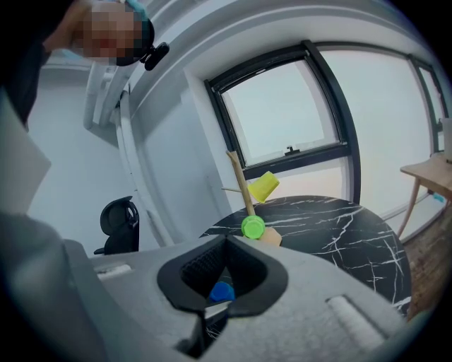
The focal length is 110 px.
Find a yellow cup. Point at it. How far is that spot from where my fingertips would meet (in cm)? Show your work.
Where the fingertips would meet: pixel (220, 230), depth ~ 10.7 cm
Yellow cup: pixel (261, 189), depth ~ 29.6 cm
Ahead = object depth - fingertip depth = 29.6 - 10.7 = 18.9 cm
Right of the fingertips ~ 10.5 cm
Down from the fingertips ~ -2.8 cm
Distance = sqrt(ahead**2 + right**2 + down**2) = sqrt(18.9**2 + 10.5**2 + (-2.8)**2) = 21.8 cm
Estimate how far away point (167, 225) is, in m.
1.154
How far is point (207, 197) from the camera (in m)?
0.739
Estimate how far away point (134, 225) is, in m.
0.470
